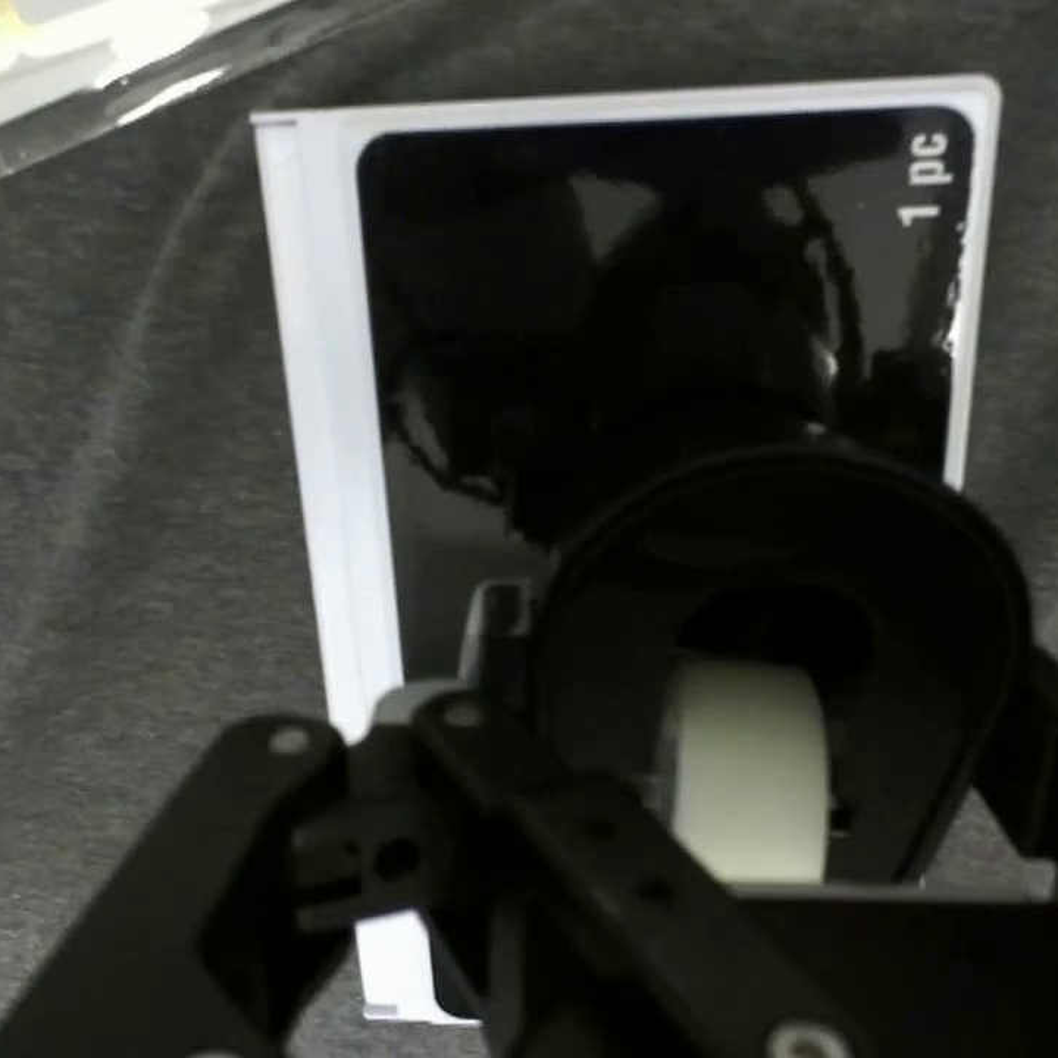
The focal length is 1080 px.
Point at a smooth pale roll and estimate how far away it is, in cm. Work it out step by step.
Location: (742, 725)
Edge pixels: (660, 769), (827, 772)
Span in the image = √((827 - 660)² + (772 - 769)²) = 167 px
True span ≈ 2.3 cm
Depth = focal length × true span / span in the image = 1080 × 2.3 / 167 = 14.9 cm
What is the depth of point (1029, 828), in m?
0.136
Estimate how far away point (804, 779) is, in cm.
14.5
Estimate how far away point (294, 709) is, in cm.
24.2
